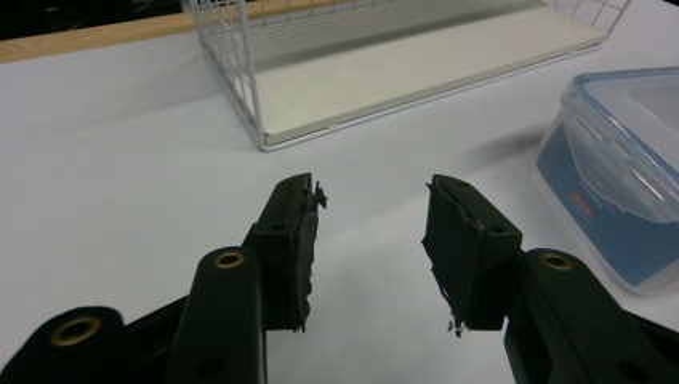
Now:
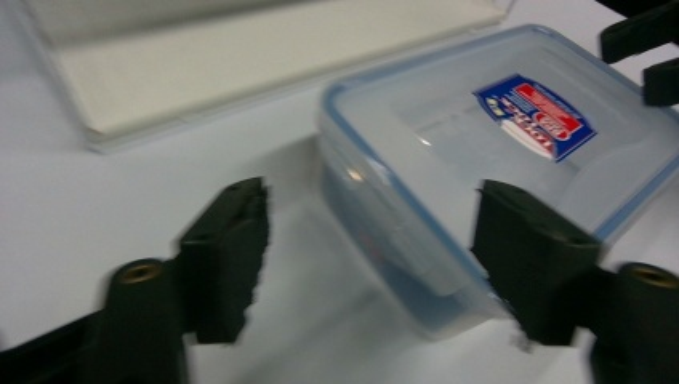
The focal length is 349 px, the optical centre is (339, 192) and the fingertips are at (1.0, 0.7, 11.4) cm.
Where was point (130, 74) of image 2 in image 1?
[292, 93]
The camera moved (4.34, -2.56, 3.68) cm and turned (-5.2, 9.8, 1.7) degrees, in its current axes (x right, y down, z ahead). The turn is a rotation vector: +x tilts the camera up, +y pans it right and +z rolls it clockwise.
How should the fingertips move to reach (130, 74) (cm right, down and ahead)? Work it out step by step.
Same point in image 1: (292, 93)
Lens distortion: small
Corrected for the turn = (292, 93) rotated by (5.2, -9.8, -1.7) degrees = (223, 55)
Shift in x = 223 − 130 = 93 px
Pixels from centre = 223 − 339 = -116 px
Depth = (focal length × move right − pixels from centre × move ahead) ÷ shift = (349 × 4.34 − (-116) × 3.68) ÷ 93 = (1514.66 − (-426.88)) ÷ 93 = 1941.54 ÷ 93 = 20.9 cm
Right of the camera ≈ -12.7 cm
Down from the camera ≈ -7.2 cm
Offset = (right, down, depth) − fingertips = (-12.7, -7.2, 20.9) − (1.0, 0.7, 11.4) = (-13.7, -7.9, 9.5) cm
Between the fingers? no
